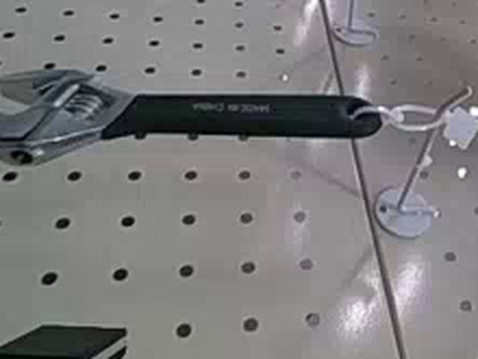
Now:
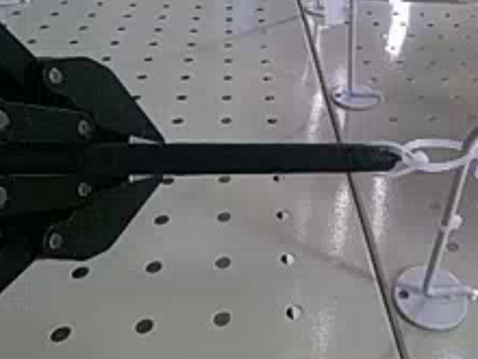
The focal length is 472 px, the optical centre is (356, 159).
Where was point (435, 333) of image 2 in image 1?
[403, 239]
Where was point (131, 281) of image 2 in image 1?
[174, 186]
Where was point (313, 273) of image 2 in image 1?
[315, 187]
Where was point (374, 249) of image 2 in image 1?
[362, 172]
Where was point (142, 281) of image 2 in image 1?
[182, 186]
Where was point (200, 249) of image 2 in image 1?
[225, 163]
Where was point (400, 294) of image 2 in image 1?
[380, 209]
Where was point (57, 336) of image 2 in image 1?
[126, 222]
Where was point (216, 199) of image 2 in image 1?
hidden
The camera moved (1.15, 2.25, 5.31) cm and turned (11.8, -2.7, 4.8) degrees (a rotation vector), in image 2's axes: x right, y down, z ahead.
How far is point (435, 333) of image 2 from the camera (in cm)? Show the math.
In image 1: (403, 239)
Lens distortion: small
With the camera's turn undone = (403, 239) rotated by (-11.8, 2.7, -4.8) degrees = (440, 339)
Parallax in y = 339 - 333 = 6 px, too small to triangulate
Depth ≈ 19.5 cm
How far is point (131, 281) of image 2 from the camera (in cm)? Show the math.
In image 1: (174, 186)
Lens distortion: small
With the camera's turn undone = (174, 186) rotated by (-11.8, 2.7, -4.8) degrees = (200, 299)
Parallax in x = 200 - 131 = 69 px
Pixels from centre = 200 - 356 = -156 px
Depth = (focal length × move right - pixels from centre × move ahead) / parallax = (472 × 1.15 - (-156) × 5.31) / 69 = (542.8 - (-828.36)) / 69 = 1371.16 / 69 = 19.9 cm
